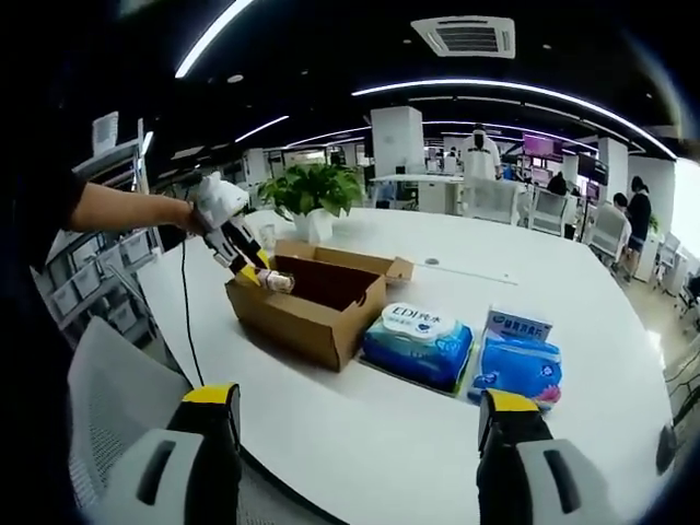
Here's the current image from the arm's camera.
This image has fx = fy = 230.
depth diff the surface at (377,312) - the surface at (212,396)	12 inches
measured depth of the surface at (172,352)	14 inches
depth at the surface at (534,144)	78 inches
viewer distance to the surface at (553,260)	23 inches
